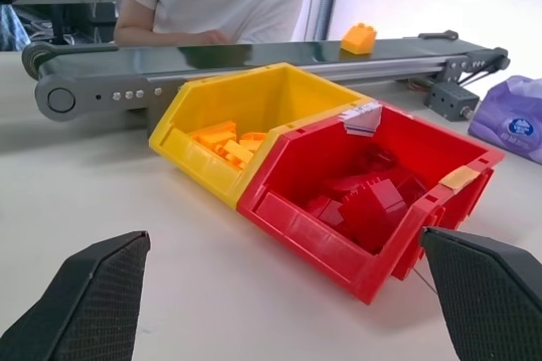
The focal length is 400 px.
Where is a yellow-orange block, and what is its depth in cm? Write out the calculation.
Pixel: (359, 40)
Edge pixels: (346, 34), (373, 44)
Size in pixels = sqrt((373 - 346)**2 + (44 - 34)**2) = 29 px
Real size ~ 4.1 cm
Depth = focal length * real size / size in pixels = 400 * 4.1 / 29 = 56.6 cm
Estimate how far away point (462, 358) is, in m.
0.084
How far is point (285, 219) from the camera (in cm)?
26.9
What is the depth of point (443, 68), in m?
0.627
